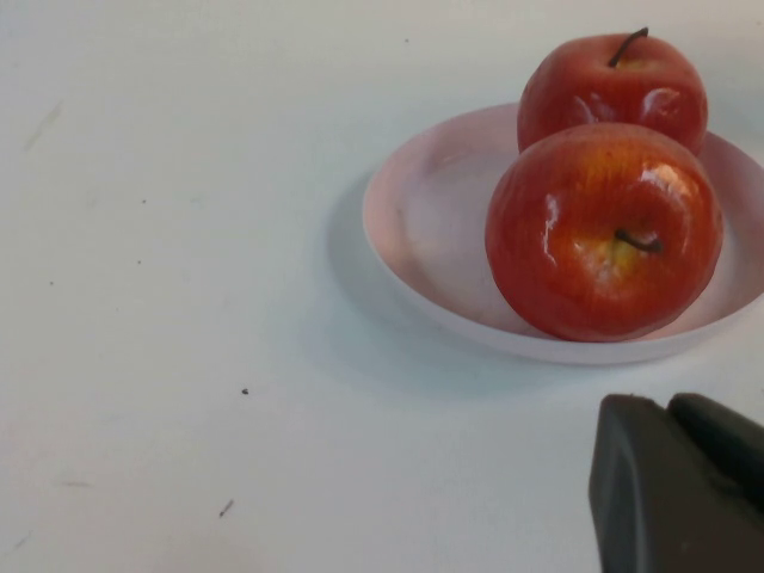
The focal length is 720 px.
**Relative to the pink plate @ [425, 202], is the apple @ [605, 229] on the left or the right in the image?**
right

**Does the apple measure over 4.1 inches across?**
no

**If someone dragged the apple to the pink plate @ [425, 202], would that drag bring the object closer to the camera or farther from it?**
farther

